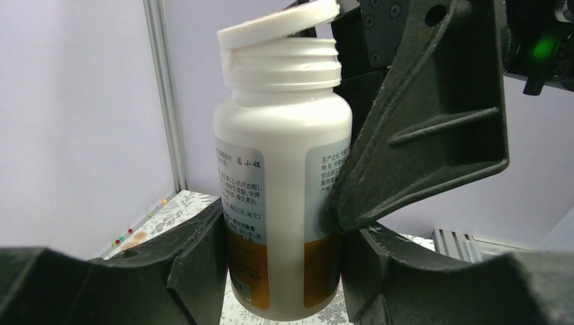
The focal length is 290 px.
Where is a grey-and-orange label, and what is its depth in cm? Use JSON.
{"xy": [239, 160], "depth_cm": 9.1}
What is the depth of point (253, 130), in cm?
8.5
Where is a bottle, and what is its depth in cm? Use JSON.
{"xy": [281, 124], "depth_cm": 8.4}
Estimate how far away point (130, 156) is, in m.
0.698
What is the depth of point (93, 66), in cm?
56.5
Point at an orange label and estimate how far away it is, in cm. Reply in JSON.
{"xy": [246, 253], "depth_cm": 10.4}
